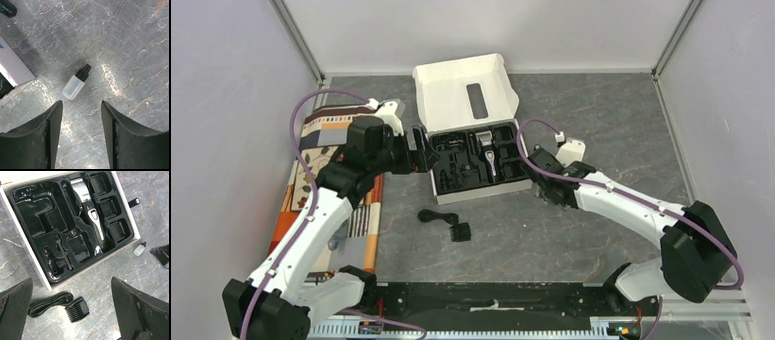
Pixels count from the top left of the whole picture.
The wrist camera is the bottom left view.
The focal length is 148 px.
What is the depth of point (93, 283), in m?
0.391
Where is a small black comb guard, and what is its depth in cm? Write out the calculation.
Pixel: (78, 310)
Edges: (68, 316), (86, 303)
Apparent span = √((86 - 68)² + (316 - 303)²) = 22 px
True span ≈ 5.4 cm
Depth = focal length · true span / apparent span = 148 · 5.4 / 22 = 36.3 cm
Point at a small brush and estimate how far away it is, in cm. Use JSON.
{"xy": [62, 251], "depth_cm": 30.3}
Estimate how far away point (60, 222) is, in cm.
34.1
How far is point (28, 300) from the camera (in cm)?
13.3
